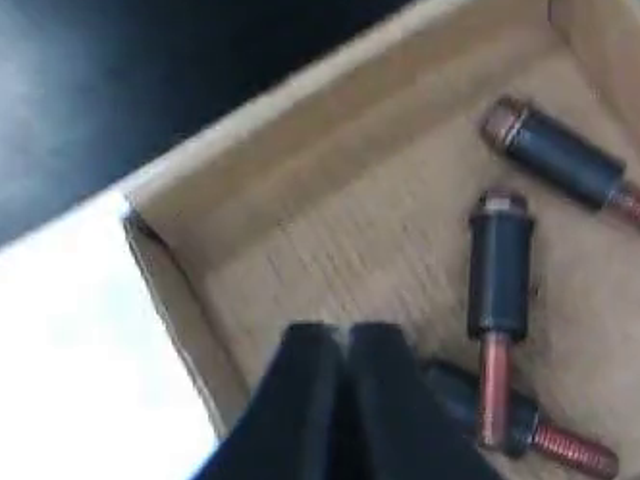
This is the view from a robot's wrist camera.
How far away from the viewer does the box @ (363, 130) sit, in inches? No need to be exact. I'd say 13 in.
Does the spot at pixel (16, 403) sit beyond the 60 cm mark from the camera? No.
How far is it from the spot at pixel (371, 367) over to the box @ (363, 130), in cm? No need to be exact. Around 24 cm.
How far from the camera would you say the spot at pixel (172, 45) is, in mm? Approximately 342 mm.
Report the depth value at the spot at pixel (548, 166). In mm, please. Its depth is about 314 mm.
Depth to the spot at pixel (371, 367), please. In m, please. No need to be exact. I'd estimate 0.10 m.
